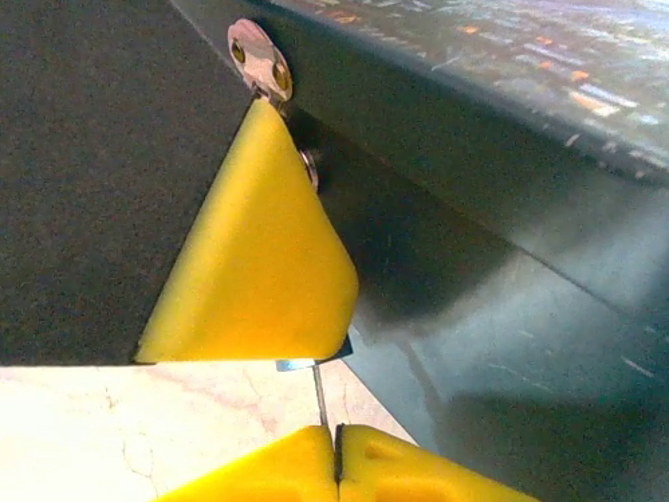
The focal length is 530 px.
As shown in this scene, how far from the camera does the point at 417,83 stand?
0.205 feet

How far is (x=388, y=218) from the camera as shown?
0.288 ft

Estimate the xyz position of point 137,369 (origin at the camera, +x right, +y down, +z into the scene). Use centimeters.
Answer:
(-8.4, 5.0, 22.2)

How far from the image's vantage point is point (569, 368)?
0.067 meters

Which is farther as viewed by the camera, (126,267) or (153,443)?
(153,443)

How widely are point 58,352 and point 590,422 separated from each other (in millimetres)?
64

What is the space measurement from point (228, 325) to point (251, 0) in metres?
0.057

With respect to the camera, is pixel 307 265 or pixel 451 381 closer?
pixel 307 265

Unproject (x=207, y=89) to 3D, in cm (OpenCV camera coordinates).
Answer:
(-1.5, -1.9, 6.1)

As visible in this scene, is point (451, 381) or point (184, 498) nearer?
point (184, 498)

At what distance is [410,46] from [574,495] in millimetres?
69

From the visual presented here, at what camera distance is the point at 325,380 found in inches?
7.28

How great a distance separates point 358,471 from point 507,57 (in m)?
0.057

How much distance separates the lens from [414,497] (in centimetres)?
7.2

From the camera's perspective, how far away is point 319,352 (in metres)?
0.083

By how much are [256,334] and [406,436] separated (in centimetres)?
10.8

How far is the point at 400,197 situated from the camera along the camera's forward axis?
0.267 feet

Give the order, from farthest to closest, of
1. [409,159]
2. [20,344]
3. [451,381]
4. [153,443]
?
[153,443], [451,381], [409,159], [20,344]

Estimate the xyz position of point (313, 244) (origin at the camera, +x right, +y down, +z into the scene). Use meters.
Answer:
(-0.003, -0.001, 0.075)

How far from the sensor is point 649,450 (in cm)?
6.4

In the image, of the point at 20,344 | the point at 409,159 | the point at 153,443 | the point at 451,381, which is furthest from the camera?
the point at 153,443

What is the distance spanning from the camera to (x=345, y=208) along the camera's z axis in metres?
0.098

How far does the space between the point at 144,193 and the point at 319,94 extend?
0.037m
